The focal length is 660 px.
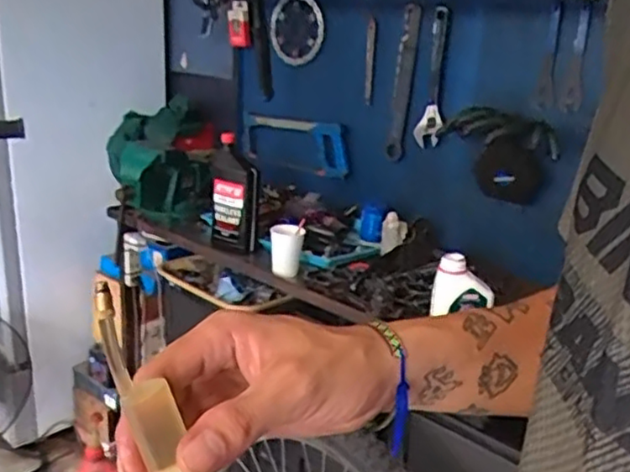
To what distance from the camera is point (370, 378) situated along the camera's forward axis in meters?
0.33

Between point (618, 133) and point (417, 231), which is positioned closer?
point (618, 133)

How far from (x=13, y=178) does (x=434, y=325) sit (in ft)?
7.25

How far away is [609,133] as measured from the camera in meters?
0.29

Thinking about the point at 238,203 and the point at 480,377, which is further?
the point at 238,203

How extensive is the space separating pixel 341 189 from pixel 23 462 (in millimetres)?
1378

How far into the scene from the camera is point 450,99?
144.2 centimetres

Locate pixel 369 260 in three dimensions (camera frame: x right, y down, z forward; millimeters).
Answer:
(121, 55, 1466)

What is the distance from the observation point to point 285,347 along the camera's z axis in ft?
1.07

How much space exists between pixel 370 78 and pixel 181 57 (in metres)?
0.82

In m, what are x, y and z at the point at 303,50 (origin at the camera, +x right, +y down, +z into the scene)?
(-0.030, -0.491, 1.745)

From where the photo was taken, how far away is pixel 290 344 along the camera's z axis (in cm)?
32.7

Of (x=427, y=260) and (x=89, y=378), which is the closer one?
(x=427, y=260)

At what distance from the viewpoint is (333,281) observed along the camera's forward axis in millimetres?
1302

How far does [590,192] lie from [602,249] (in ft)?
0.11

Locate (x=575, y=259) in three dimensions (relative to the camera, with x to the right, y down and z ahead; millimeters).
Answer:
(116, 11, 292)

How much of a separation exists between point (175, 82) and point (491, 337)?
1.99m

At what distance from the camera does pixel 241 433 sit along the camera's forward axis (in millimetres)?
284

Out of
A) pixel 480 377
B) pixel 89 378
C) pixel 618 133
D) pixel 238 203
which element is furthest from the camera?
pixel 89 378

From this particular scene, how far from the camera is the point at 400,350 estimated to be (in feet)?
1.15

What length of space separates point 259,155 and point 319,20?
427 millimetres

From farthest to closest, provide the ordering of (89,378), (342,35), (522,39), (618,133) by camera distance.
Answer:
(89,378) → (342,35) → (522,39) → (618,133)

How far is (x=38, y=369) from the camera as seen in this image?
2.18m
